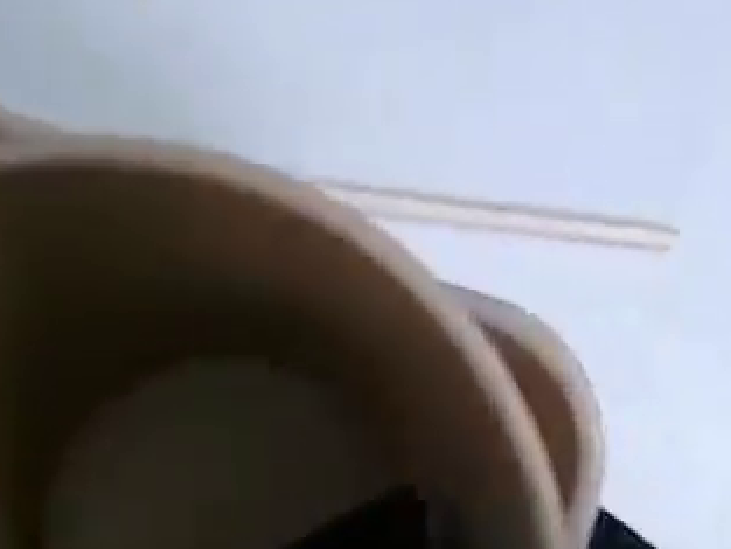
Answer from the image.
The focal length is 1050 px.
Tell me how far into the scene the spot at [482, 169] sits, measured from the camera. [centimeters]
21.9 cm
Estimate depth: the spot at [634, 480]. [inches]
8.6 in
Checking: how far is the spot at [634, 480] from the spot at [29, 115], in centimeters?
14.3 cm
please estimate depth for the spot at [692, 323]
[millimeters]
219 mm
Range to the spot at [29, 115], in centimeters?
21.7 cm
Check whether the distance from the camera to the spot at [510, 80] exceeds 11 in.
no
